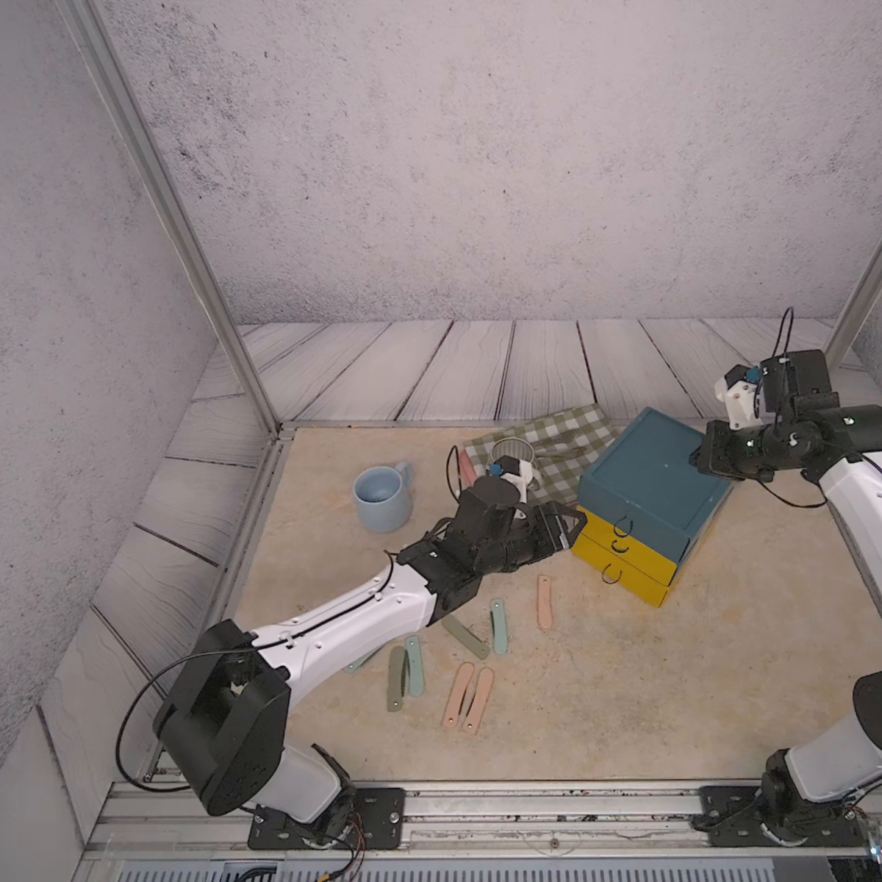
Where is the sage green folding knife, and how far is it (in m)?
(398, 656), 0.892 m
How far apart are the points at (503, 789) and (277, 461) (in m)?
0.792
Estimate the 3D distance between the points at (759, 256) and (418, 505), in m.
0.775
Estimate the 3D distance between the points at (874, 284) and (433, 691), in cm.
102.5
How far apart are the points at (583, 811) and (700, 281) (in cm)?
88.9
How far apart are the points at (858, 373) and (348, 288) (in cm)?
98.1
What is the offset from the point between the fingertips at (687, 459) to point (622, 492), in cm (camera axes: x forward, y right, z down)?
3.6, -8.6, 4.9
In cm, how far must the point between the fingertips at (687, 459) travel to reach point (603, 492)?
12.9
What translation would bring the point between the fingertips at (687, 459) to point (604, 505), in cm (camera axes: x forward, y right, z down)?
3.4, -11.2, 6.7
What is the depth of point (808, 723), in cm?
83.0
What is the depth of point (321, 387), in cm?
119.7
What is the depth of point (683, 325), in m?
1.092
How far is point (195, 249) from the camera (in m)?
0.941
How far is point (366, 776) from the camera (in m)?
0.784
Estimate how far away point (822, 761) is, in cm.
59.8
